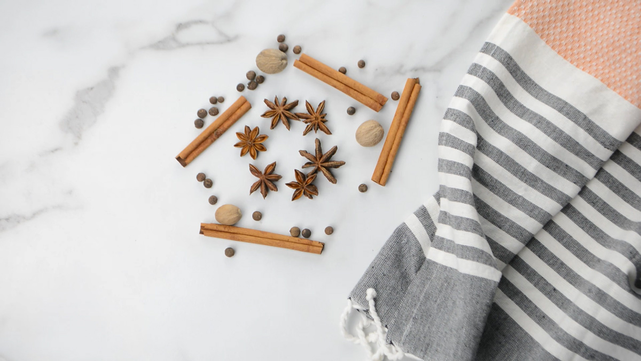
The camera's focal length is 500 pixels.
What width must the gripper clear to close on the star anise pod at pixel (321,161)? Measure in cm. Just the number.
3
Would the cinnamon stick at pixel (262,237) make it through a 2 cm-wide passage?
yes
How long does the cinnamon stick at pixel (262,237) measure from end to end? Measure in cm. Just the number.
8
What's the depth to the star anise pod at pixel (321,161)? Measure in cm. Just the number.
32
